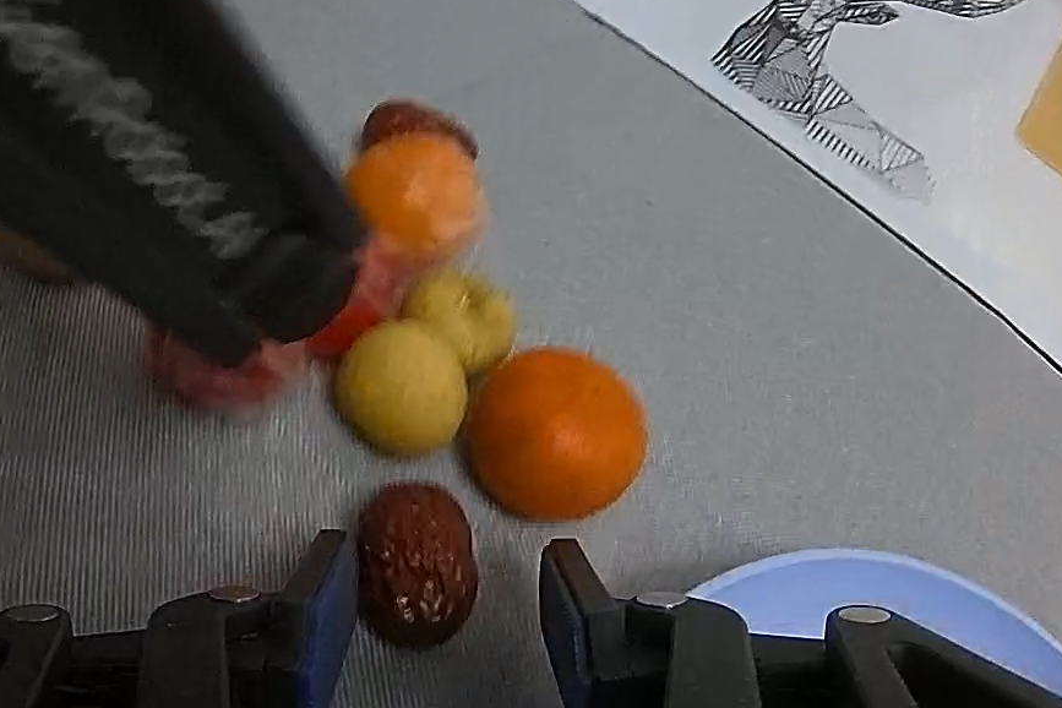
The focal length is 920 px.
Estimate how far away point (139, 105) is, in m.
0.053
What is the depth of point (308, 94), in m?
0.280
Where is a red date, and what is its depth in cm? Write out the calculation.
Position in the image: (418, 565)
Opposite edges: (414, 480), (421, 649)
Size in the image = sqrt((421 - 414)^2 + (649 - 480)^2) = 169 px
Actual size ≈ 3.2 cm
Depth = focal length * actual size / size in the image = 920 * 3.2 / 169 = 17.4 cm
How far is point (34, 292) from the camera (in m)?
0.193
